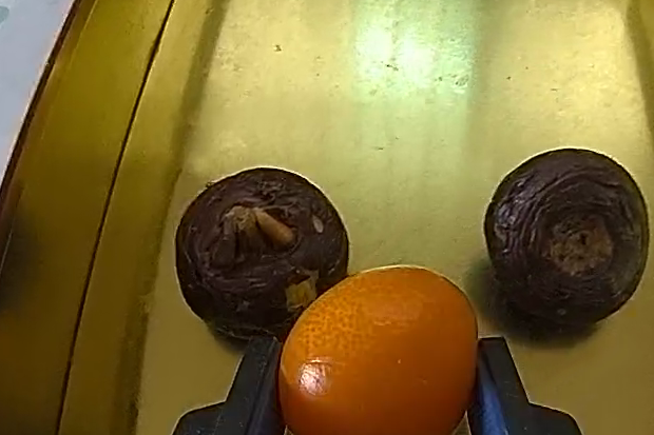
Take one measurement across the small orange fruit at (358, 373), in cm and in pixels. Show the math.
Actual span ≈ 3.3 cm
Edges: (280, 373), (475, 373)
Span in pixels = 475 − 280 = 195 px
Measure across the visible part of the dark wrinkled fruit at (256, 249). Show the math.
Actual span ≈ 3.9 cm
Edges: (193, 310), (318, 190)
Span in pixels = √((318 − 193)² + (310 − 190)²) = 173 px
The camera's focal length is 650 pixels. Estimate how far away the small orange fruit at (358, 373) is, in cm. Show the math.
Depth = focal length × actual span / span in pixels = 650 × 3.3 / 195 = 11.0 cm
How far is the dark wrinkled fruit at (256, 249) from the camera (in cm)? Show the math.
Depth = focal length × actual span / span in pixels = 650 × 3.9 / 173 = 14.7 cm
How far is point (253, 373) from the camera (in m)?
0.105
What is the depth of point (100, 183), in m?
0.162
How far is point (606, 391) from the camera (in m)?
0.145
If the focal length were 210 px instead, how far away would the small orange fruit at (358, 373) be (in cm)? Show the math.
Depth = focal length × actual span / span in pixels = 210 × 3.3 / 195 = 3.6 cm
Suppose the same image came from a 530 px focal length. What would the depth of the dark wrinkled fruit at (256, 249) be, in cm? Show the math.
Depth = focal length × actual span / span in pixels = 530 × 3.9 / 173 = 11.9 cm
